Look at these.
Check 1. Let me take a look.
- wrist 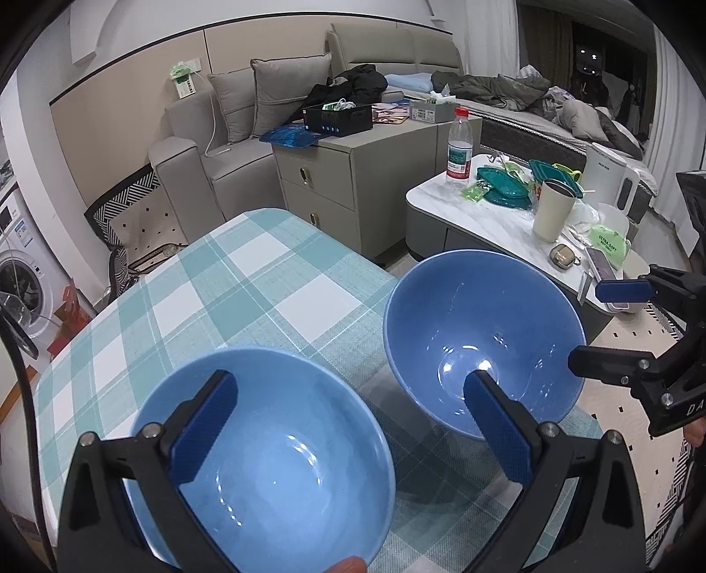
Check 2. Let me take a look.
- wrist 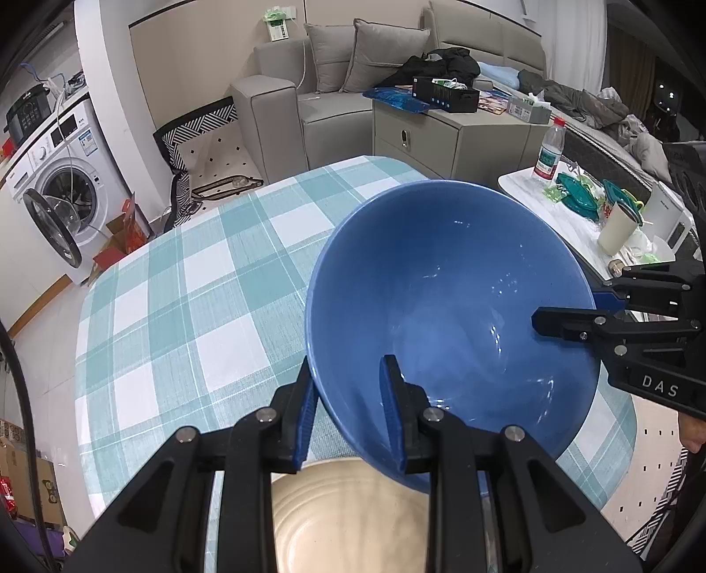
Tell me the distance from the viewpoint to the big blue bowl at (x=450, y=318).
About 177 millimeters.
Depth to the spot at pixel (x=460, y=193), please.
About 149 millimeters.
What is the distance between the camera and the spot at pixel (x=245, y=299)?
About 297 millimeters.
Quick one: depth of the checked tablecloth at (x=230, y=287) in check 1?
About 334 millimeters.
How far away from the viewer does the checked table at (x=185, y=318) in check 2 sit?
About 286 millimeters.
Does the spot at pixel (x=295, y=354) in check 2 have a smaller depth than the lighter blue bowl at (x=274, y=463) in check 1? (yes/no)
No.
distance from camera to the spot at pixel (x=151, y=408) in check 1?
About 128 millimeters.
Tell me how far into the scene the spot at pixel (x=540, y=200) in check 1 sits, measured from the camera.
About 436 millimeters.
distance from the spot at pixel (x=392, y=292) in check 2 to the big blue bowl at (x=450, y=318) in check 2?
About 47 millimeters.
